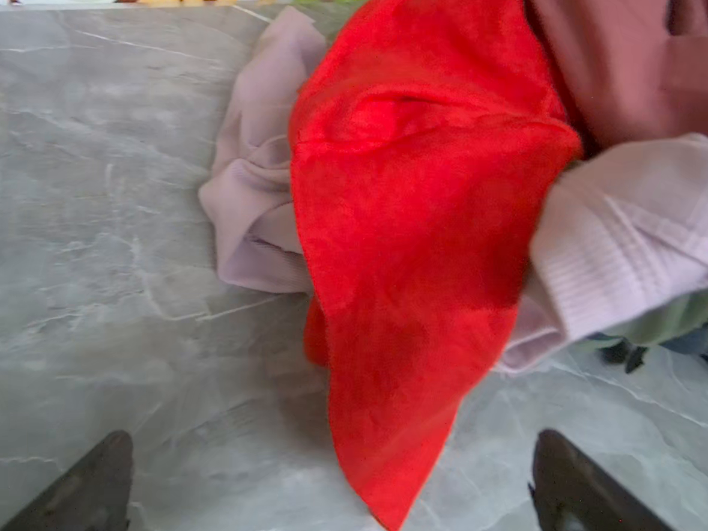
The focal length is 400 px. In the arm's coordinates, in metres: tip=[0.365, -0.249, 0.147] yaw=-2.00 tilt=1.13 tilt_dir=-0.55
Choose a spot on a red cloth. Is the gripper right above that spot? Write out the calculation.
Red cloth: at (436, 140)
Where the gripper would land: (264, 513)
Error right in the picture ~ 0.042 m
Error up in the picture ~ 0.104 m
Picture right, in the arm's axes = (cos(yaw), sin(yaw)) = (cos(-2.00), sin(-2.00)) = (-0.416, -0.909)
Picture up, in the arm's axes = (-sin(yaw), cos(yaw)) = (0.909, -0.416)
Move = error right * picture right + error up * picture up = 0.042 * (-0.416, -0.909) + 0.104 * (0.909, -0.416) = (0.077, -0.081) m
Target = tip + move = (0.365, -0.249) + (0.077, -0.081) = (0.442, -0.330) m
Distance to move = sqrt(0.077**2 + (-0.081)**2) = 0.112 m
Lined up (within 0.02 m)? 0.112 >= 0.02, so no
